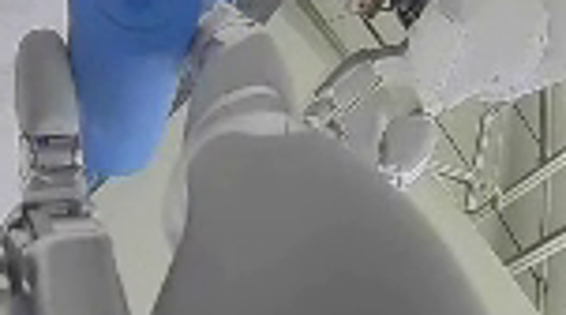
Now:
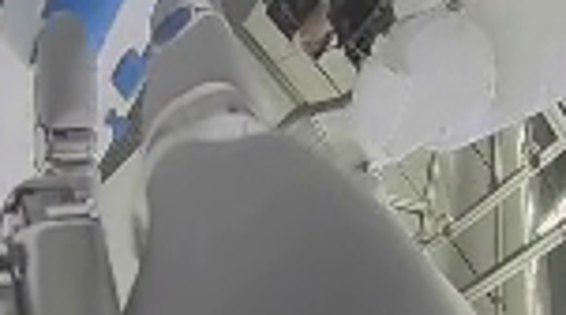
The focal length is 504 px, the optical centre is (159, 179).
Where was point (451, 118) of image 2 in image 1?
[504, 68]
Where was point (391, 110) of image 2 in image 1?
[446, 58]
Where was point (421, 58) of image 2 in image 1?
[476, 9]
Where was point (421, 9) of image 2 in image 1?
out of view
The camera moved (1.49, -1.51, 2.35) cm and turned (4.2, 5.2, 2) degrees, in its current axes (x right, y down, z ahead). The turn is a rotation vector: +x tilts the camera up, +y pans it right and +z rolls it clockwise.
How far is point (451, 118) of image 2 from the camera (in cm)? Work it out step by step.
Same point in image 1: (504, 68)
Lens distortion: too large to triangulate
Depth ≈ 34.2 cm
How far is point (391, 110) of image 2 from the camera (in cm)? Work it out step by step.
Same point in image 1: (446, 58)
Lens distortion: too large to triangulate
Depth ≈ 35.8 cm
